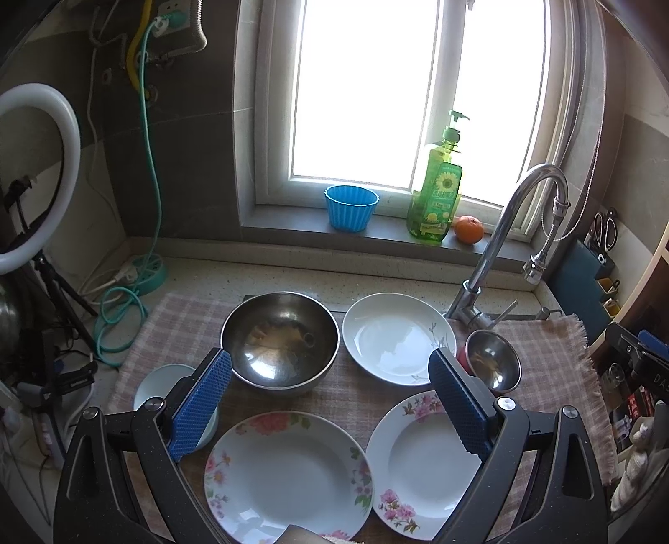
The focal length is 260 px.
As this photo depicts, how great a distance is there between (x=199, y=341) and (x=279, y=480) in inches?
9.25

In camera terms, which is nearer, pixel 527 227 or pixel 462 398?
pixel 462 398

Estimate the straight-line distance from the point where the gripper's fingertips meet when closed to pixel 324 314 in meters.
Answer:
0.203

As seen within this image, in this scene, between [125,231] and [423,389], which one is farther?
[125,231]

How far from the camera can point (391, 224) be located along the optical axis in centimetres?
57.1

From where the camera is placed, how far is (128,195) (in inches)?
17.79

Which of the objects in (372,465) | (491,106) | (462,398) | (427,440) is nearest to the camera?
(462,398)

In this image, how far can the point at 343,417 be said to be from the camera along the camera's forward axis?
0.957ft

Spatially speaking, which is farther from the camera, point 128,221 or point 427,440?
point 128,221

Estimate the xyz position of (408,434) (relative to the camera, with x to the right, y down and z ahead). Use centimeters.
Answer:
(9.9, 19.7, 27.1)

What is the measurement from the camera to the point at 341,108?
18.84 inches

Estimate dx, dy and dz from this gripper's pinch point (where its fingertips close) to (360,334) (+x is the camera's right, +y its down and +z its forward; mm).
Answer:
(49, 54, 266)

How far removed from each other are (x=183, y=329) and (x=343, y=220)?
14.22 inches

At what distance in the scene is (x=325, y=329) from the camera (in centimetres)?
32.7

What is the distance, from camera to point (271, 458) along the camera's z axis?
24.0 cm

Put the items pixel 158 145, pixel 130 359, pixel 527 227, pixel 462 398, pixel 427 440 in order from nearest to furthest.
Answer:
pixel 462 398 < pixel 427 440 < pixel 130 359 < pixel 158 145 < pixel 527 227

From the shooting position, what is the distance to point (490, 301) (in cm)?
52.8

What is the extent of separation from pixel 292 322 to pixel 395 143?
46.1cm

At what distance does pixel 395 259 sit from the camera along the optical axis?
1.757ft

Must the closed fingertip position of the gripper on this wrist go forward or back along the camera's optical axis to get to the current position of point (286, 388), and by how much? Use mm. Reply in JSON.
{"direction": "forward", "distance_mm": 116}

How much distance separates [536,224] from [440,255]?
0.378 meters

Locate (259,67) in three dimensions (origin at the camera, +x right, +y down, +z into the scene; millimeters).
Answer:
(-143, -432, 381)

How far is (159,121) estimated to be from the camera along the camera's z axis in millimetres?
348

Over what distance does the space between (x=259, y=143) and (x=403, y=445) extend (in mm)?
611

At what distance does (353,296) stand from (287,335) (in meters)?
0.209

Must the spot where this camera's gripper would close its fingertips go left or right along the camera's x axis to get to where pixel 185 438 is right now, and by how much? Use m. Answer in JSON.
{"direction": "left", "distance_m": 0.050}

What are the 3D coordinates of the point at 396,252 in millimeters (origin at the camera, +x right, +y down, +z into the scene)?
(141, -55, 534)
